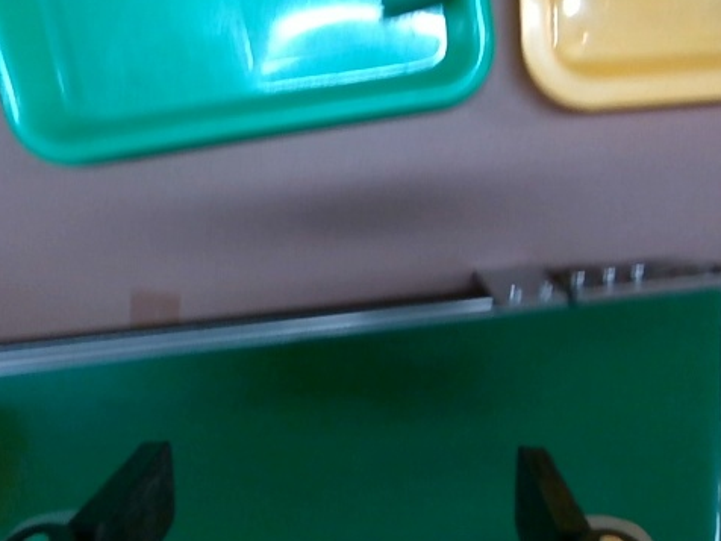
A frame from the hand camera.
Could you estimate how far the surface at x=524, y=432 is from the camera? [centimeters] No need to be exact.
29 cm
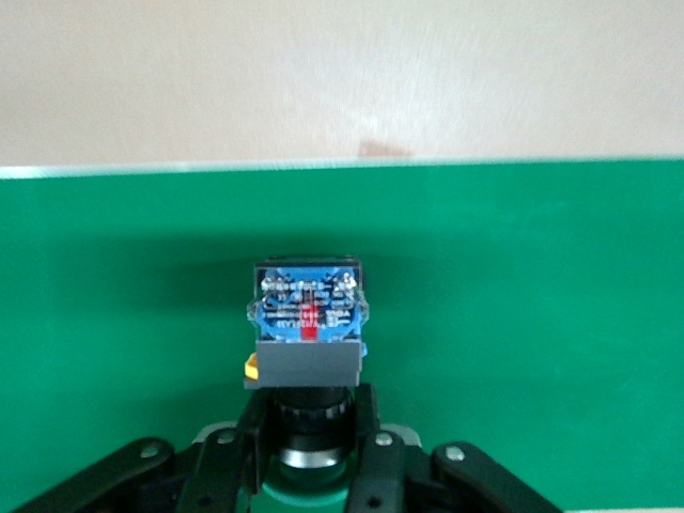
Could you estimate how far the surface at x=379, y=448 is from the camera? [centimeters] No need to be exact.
11 cm
